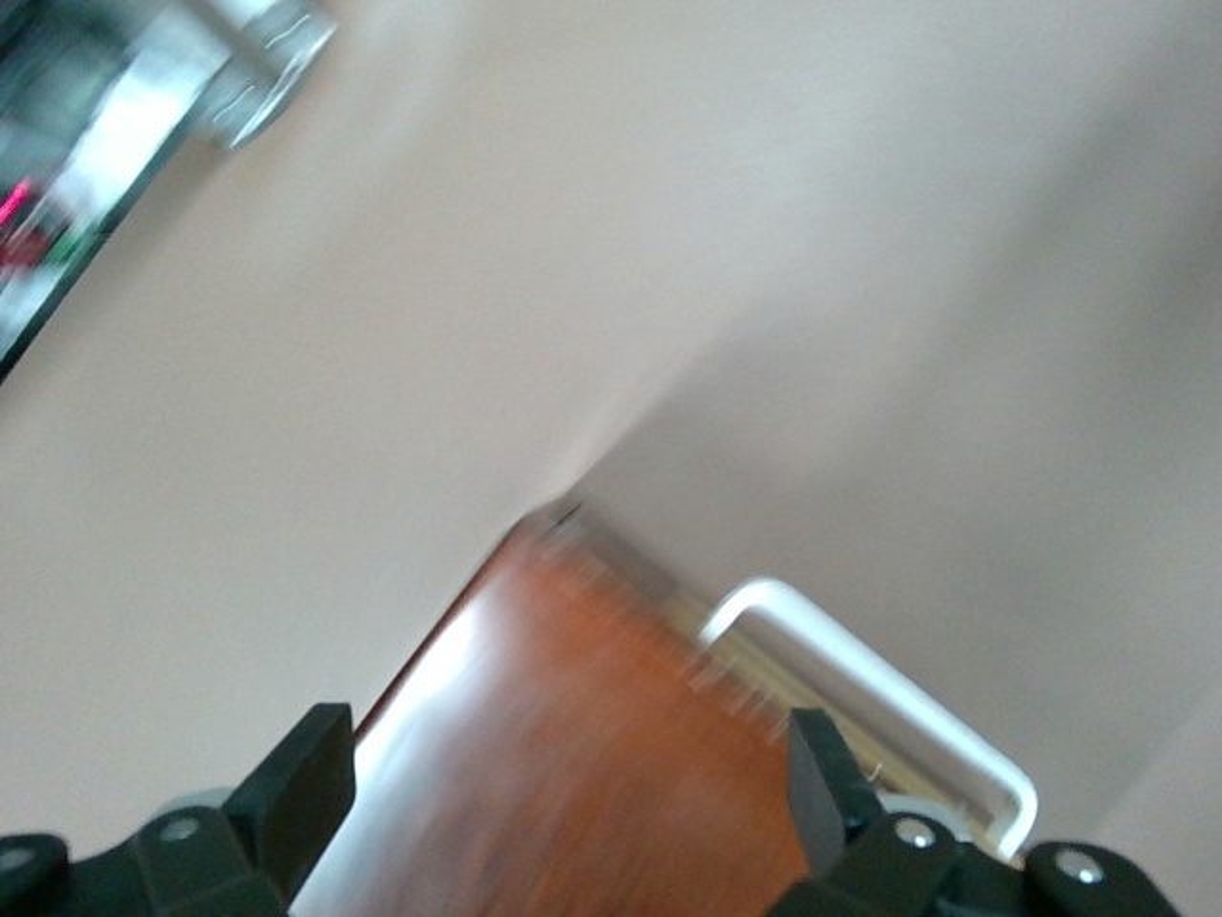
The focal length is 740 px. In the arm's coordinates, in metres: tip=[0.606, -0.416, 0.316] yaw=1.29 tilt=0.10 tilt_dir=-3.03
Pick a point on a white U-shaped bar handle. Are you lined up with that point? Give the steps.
White U-shaped bar handle: at (816, 650)
Where the gripper would land: (600, 636)
Gap right in the image ~ 0.102 m
Gap up in the image ~ -0.034 m
Image right, in the arm's axes = (cos(yaw), sin(yaw)) = (cos(1.29), sin(1.29)) = (0.277, 0.961)
Image up, in the arm's axes = (-sin(yaw), cos(yaw)) = (-0.961, 0.277)
Move = gap right * image right + gap up * image up = 0.102 * (0.277, 0.961) + (-0.034) * (-0.961, 0.277) = (0.061, 0.089) m
Goal = tip + move = (0.606, -0.416) + (0.061, 0.089) = (0.667, -0.327) m
Distance to move = sqrt(0.061**2 + 0.089**2) = 0.108 m
Lined up (within 0.02 m)? 0.108 >= 0.02, so no
